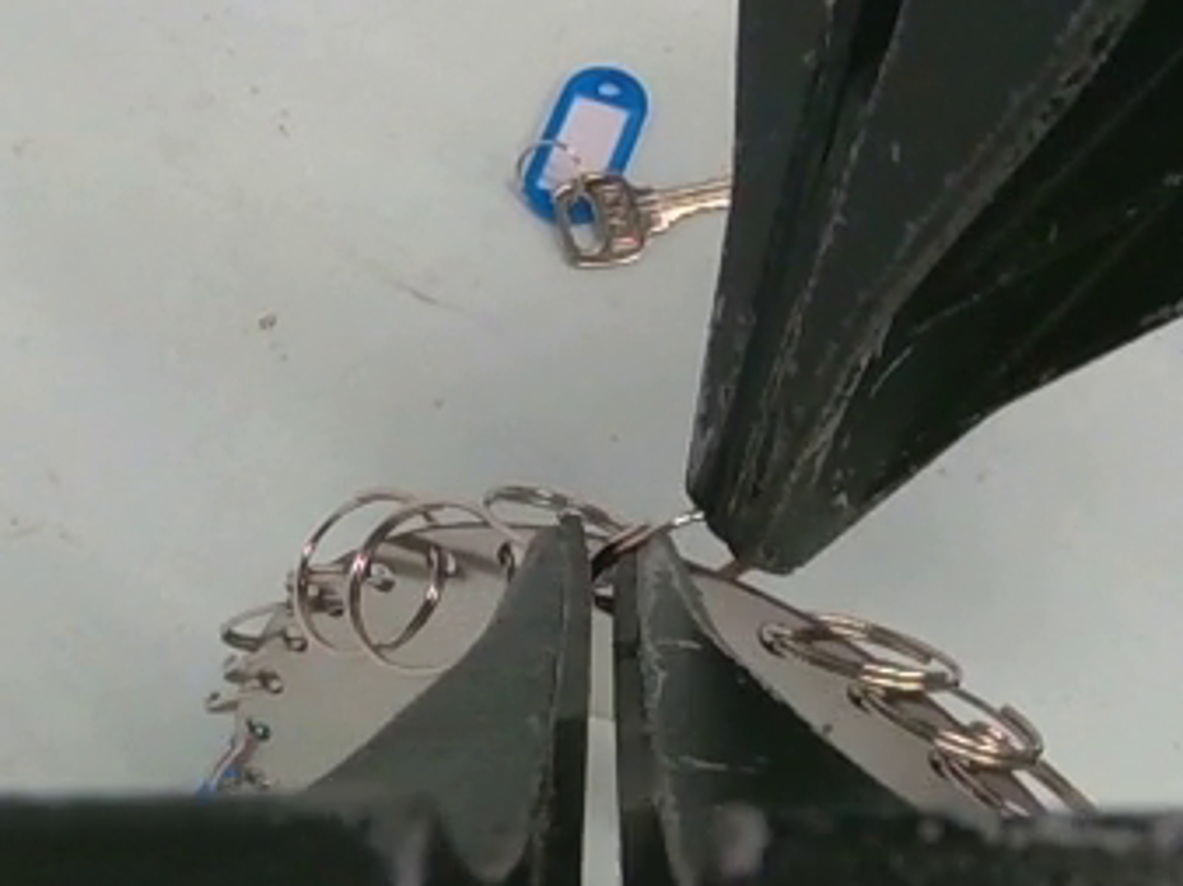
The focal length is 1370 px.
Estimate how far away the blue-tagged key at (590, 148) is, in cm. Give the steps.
Actual size: about 2.4 cm
Edges: (546, 124), (626, 168)
Size in pixels = sqrt((626 - 546)^2 + (168 - 124)^2) = 91 px
Depth = focal length * actual size / size in pixels = 1370 * 2.4 / 91 = 36.1 cm
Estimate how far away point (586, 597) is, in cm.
12.2
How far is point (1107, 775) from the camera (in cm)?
27.0
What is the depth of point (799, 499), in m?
0.14
